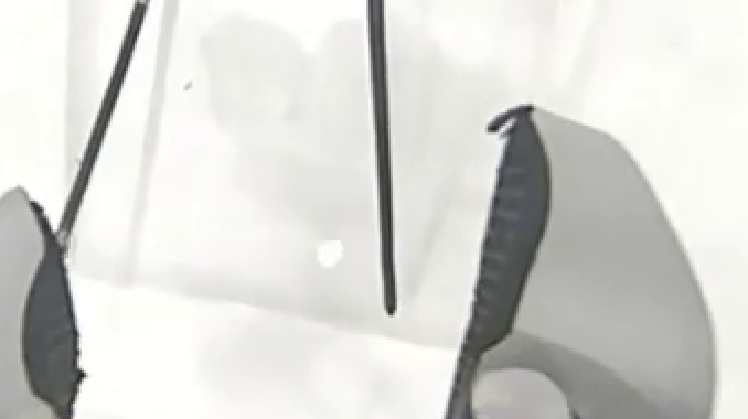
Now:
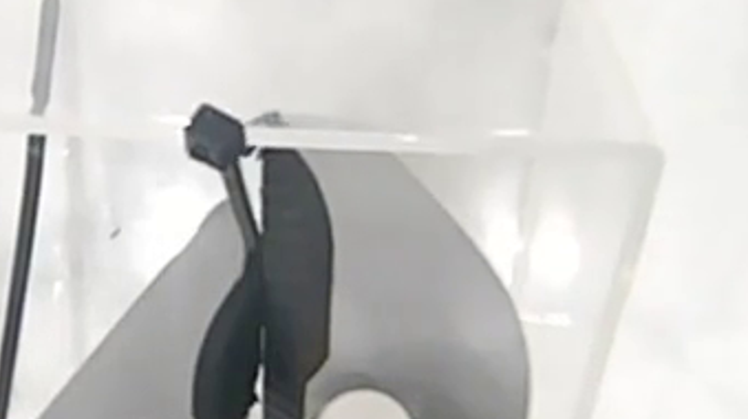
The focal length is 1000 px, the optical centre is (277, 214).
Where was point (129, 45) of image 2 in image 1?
out of view
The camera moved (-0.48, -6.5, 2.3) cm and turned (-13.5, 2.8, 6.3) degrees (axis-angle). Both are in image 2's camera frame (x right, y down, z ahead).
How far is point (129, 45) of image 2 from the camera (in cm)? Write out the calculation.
Same point in image 1: out of view, so can't triangulate
Depth by eye ~ 13.5 cm
